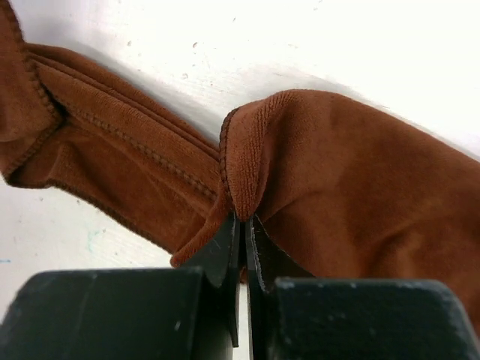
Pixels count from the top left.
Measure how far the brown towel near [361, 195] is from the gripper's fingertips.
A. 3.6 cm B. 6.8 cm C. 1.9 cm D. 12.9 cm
B.

